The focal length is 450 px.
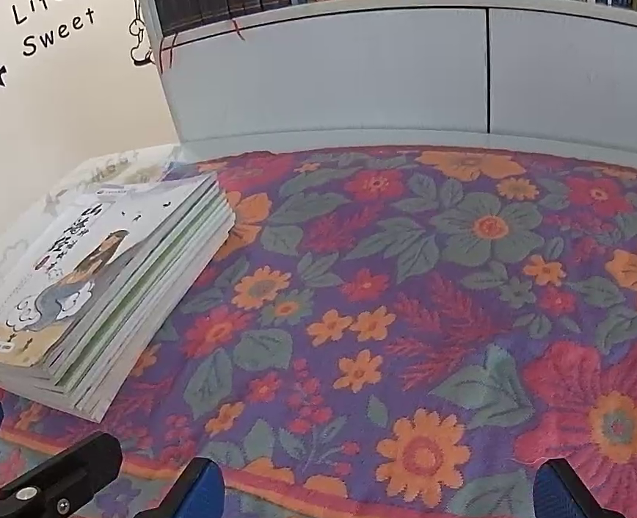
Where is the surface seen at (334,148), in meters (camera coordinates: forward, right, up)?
(0.567, 0.018, 0.142)

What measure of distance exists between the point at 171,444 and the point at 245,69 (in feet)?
1.780

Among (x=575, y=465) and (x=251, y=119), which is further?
(x=251, y=119)

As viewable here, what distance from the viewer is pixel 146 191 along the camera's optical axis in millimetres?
403

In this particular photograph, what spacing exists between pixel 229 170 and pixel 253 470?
1.320 ft

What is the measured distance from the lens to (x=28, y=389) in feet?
0.891

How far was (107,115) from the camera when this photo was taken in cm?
184.6

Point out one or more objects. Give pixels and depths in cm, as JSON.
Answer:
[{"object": "shelf", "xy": [486, 4], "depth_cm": 45.9}]

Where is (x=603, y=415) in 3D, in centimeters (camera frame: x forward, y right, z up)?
(20.1, 15.6, -8.1)

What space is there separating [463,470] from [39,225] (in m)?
0.699

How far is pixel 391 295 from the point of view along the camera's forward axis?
12.36 inches

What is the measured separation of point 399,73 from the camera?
0.557 metres

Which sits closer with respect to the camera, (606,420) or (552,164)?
(606,420)

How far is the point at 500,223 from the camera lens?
1.192ft

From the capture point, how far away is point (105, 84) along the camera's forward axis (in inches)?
71.31

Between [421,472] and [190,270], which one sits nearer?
[421,472]

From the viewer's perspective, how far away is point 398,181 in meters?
0.445
